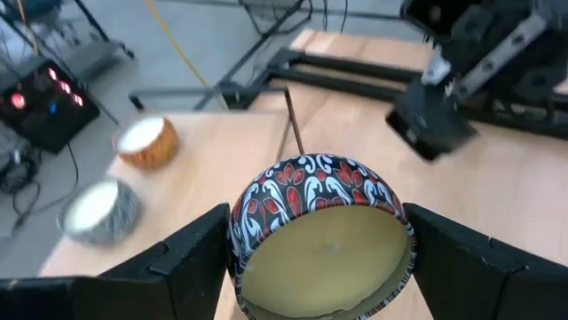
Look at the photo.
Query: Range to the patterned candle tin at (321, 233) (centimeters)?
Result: 8.3 cm
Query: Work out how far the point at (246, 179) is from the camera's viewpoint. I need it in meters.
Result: 0.271 m
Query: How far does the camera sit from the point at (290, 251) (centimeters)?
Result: 8.5 cm
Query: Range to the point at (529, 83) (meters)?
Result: 0.187 m
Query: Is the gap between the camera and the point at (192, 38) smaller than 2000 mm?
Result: No
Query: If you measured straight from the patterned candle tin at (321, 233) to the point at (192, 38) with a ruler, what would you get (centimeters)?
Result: 284.3 cm
